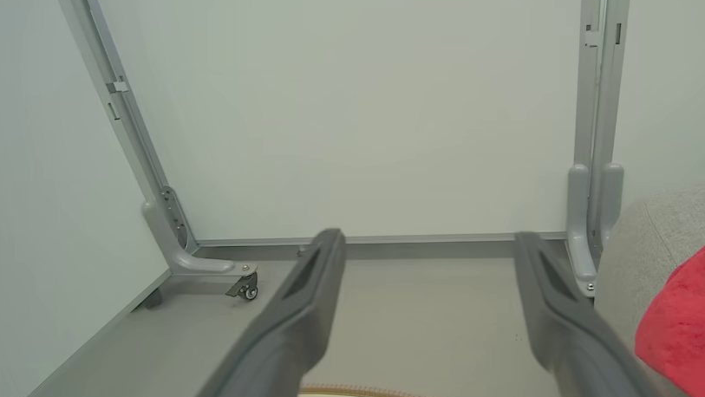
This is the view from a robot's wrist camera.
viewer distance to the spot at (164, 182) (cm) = 111.8
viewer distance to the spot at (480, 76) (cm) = 80.4
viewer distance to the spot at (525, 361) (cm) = 69.4
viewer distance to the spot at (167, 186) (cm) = 112.7
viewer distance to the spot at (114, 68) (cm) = 99.3
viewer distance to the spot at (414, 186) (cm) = 94.6
